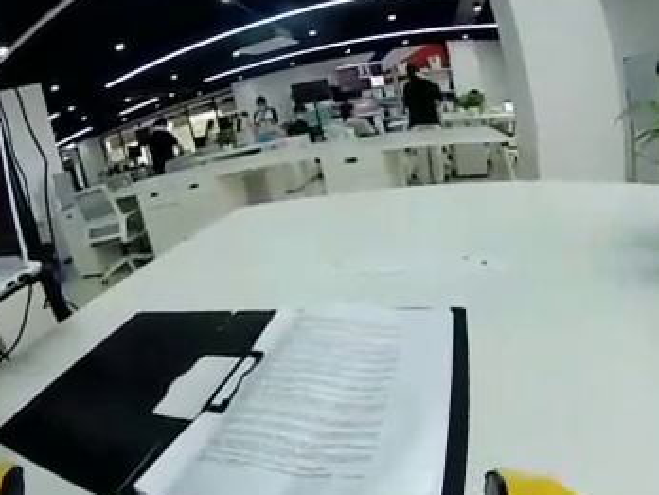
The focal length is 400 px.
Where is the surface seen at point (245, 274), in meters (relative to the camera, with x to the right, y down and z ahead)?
(-0.145, 0.045, 0.678)

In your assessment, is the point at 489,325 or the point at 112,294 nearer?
the point at 489,325

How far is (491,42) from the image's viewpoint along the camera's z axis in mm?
6064

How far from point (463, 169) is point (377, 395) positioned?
4.99 meters

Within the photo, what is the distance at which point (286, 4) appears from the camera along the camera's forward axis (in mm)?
4596

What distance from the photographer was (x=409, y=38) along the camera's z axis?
631.3 cm

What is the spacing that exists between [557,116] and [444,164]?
8.352 feet

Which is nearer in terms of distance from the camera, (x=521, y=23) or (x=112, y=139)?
(x=521, y=23)

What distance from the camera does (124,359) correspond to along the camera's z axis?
45.2 cm

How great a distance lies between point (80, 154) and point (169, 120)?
1423 millimetres

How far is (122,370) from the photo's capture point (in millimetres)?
421

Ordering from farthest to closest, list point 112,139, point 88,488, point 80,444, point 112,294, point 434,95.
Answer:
point 112,139 → point 434,95 → point 112,294 → point 80,444 → point 88,488

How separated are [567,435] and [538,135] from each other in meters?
2.64

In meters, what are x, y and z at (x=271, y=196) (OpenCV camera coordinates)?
(-0.515, -0.471, 3.621)

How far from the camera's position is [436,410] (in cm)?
28.7

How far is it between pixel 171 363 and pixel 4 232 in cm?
39.7

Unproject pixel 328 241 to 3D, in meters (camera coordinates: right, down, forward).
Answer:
(-0.001, -0.011, 0.772)

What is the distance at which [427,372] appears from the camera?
33.7 cm

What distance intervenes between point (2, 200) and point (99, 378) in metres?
0.35

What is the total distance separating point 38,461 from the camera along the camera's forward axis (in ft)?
0.88

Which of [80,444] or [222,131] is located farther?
[222,131]

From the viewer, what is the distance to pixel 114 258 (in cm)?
320.5

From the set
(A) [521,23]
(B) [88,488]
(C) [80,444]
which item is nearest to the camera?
(B) [88,488]
